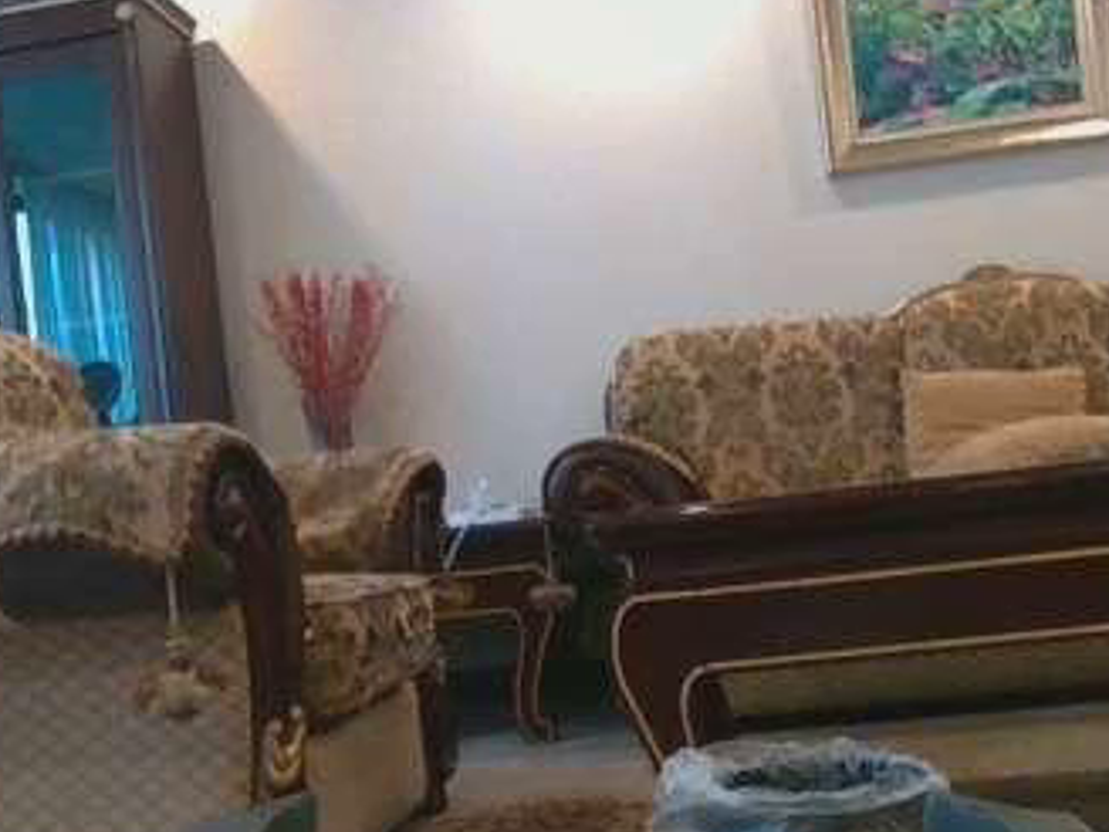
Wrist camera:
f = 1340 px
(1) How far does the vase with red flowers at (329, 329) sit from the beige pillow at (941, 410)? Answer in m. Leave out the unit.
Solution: 1.700
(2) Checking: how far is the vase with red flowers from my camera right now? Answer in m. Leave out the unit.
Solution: 3.806
